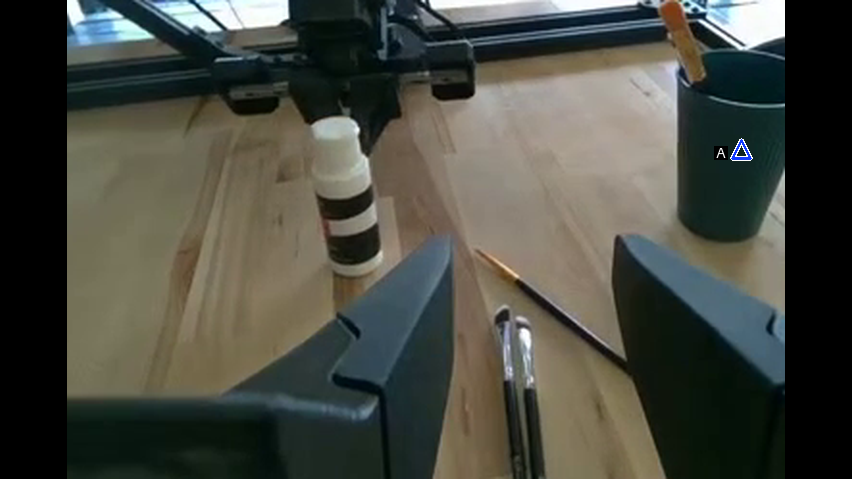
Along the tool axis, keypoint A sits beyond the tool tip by 24.4 centimetres.
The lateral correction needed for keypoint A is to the right.
